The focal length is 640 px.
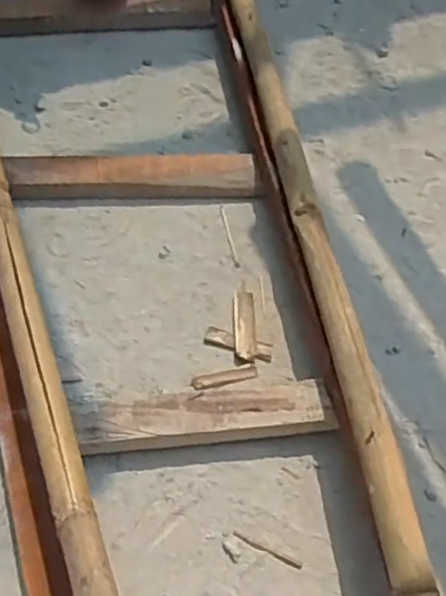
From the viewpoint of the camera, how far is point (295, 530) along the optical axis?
776 millimetres

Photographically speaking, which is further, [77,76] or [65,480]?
[77,76]

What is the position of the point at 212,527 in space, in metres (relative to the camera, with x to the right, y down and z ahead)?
(-0.014, 0.284, 0.759)

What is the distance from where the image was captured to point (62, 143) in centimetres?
106.3

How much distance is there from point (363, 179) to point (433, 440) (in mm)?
462

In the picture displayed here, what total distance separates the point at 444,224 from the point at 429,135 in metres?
0.194

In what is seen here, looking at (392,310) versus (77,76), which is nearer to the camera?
(392,310)

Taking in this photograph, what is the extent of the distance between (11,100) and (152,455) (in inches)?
27.05

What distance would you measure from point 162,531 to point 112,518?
64 millimetres

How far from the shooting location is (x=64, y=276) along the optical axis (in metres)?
0.912

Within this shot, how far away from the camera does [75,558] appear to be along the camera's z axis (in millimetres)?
491

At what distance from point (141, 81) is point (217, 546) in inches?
32.07

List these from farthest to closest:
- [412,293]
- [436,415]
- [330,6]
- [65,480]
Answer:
[330,6]
[412,293]
[436,415]
[65,480]

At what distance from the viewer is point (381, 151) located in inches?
46.05

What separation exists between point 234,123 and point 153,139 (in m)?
0.139

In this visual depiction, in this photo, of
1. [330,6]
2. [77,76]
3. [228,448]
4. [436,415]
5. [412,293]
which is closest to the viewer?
[228,448]

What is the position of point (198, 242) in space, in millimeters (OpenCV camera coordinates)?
(-41, -80, 991)

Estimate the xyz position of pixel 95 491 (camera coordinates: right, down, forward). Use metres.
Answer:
(-0.158, 0.242, 0.754)

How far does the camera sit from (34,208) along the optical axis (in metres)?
0.979

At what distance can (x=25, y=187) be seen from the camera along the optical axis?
96.3 centimetres

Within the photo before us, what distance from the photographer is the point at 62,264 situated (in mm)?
924

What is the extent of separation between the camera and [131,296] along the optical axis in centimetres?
92.3
